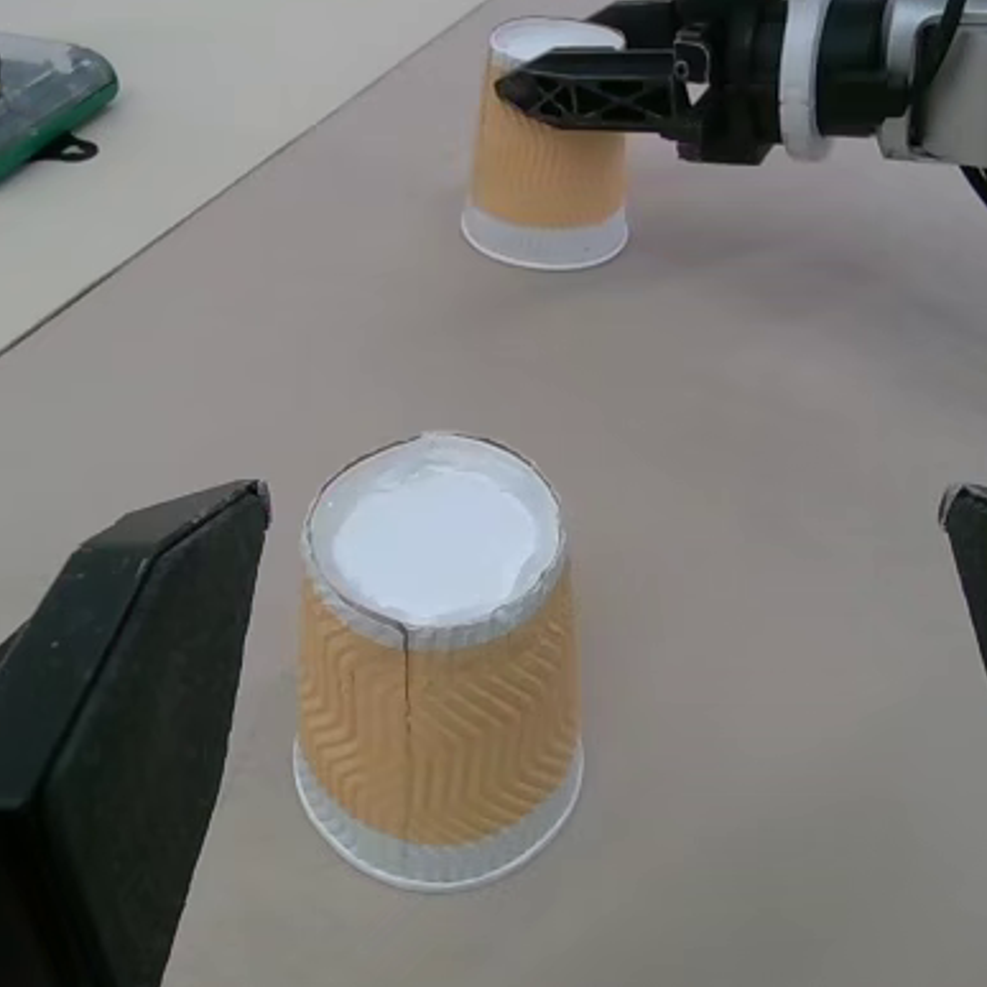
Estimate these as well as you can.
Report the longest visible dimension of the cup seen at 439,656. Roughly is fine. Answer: Roughly 103 mm.
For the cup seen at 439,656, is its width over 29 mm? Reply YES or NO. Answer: YES
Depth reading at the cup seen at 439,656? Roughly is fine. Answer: It's about 182 mm away.
